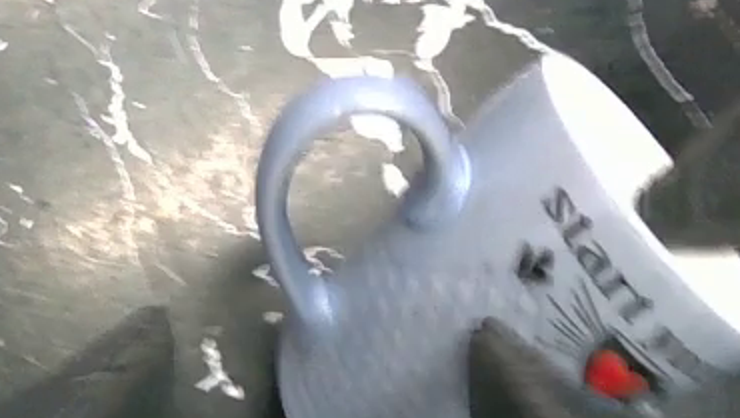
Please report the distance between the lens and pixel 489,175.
152 millimetres
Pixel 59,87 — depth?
219 millimetres
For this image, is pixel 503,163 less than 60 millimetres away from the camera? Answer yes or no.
no
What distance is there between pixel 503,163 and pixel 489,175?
3 millimetres
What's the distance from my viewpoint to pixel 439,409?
167 millimetres
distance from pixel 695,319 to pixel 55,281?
148 millimetres
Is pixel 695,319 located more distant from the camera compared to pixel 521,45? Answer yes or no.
no
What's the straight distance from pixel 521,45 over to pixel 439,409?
126 millimetres
